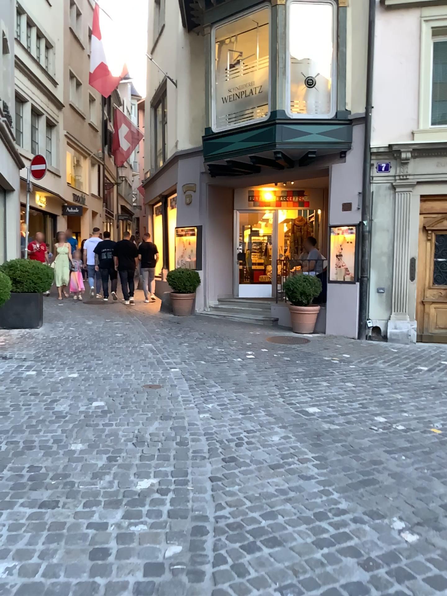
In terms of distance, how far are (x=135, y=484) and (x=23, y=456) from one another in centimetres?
83

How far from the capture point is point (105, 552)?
2145 mm

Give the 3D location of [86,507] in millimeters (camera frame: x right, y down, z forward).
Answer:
(-690, 1093, 2508)

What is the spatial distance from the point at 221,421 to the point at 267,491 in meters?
1.21

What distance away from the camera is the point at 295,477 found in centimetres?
291

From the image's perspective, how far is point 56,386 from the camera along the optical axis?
15.2ft

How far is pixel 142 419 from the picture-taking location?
12.8ft

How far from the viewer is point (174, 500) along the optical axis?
2.61 metres

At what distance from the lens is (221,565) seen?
6.79 feet

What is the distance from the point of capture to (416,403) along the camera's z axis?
4.57 m

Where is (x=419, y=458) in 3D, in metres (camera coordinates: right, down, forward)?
(1.29, 1.10, 3.25)

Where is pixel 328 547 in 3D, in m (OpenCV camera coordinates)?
(0.47, 1.14, 2.21)

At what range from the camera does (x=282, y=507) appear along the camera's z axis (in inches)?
100

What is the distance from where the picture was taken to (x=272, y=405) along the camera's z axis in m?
4.38

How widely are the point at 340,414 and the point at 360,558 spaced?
2078 millimetres
